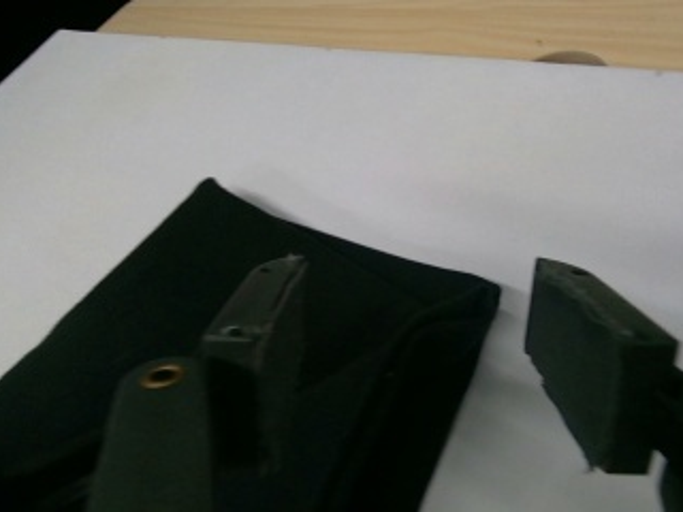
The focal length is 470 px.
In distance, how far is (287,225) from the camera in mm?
221

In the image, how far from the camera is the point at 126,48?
44.8cm

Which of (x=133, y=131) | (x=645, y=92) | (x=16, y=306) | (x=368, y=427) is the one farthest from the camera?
(x=133, y=131)

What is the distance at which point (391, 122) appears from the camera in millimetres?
252

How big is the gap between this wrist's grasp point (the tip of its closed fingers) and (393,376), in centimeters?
3.3

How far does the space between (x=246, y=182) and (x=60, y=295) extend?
124mm

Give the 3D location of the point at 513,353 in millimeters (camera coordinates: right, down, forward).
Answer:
(61, 34, 161)

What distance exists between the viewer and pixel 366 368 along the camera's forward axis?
0.136m

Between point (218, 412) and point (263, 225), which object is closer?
point (218, 412)

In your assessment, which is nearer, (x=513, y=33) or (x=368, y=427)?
(x=368, y=427)

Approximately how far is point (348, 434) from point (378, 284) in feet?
0.237

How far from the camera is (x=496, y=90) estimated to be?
0.775ft

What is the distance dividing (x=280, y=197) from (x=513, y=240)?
12.4cm

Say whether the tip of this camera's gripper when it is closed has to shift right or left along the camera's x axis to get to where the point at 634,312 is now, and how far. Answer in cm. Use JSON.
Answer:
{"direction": "right", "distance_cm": 3.2}

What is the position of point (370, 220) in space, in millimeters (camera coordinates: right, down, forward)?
(14, -17, 219)

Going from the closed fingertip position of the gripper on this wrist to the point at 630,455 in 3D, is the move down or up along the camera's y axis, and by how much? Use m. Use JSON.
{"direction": "down", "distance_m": 0.025}

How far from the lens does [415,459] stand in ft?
0.494

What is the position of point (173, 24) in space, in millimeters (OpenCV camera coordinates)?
(-173, -241, 491)

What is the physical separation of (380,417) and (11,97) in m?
0.541

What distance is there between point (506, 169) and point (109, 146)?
11.35 inches

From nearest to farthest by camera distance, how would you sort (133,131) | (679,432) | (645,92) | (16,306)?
(679,432)
(645,92)
(16,306)
(133,131)

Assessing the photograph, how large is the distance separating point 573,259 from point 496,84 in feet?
0.375

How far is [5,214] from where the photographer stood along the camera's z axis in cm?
35.4

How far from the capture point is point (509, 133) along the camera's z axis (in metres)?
0.217

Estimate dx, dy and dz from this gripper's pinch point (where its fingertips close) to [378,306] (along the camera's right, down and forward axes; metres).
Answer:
(-0.001, 0.013, 0.071)

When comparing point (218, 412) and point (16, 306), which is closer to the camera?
point (218, 412)

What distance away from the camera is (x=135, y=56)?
42.7 centimetres
